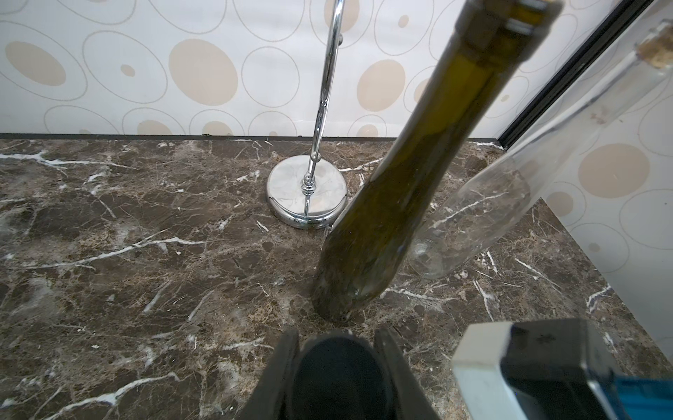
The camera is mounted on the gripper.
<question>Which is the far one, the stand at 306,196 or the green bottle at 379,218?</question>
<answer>stand</answer>
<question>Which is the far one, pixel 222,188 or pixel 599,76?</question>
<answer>pixel 599,76</answer>
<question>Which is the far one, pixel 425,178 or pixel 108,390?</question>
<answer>pixel 108,390</answer>
